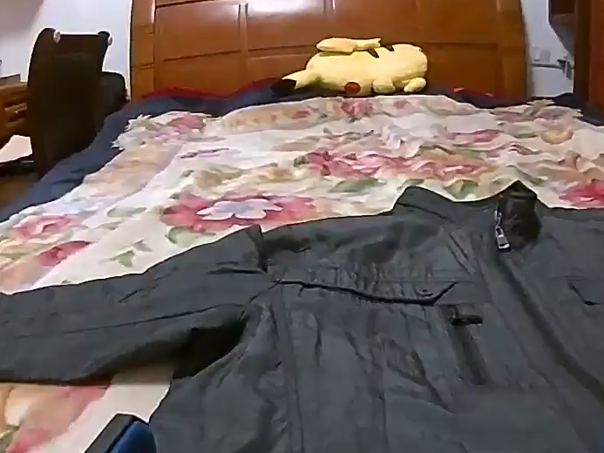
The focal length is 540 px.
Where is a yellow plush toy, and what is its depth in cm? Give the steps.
Location: (366, 66)
Endpoints: (304, 67), (428, 67)
Apparent size = 428 − 304 = 124 px
Real size ≈ 38.1 cm
Distance = focal length × real size / apparent size = 540 × 38.1 / 124 = 165.9 cm
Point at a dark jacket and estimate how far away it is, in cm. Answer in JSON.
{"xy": [436, 384], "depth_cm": 29.4}
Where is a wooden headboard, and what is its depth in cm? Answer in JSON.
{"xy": [331, 27], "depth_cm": 169.0}
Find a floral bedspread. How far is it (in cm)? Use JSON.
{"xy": [235, 175], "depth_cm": 86.6}
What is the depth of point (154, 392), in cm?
32.0
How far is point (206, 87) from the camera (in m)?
1.669
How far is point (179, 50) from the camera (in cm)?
164.4
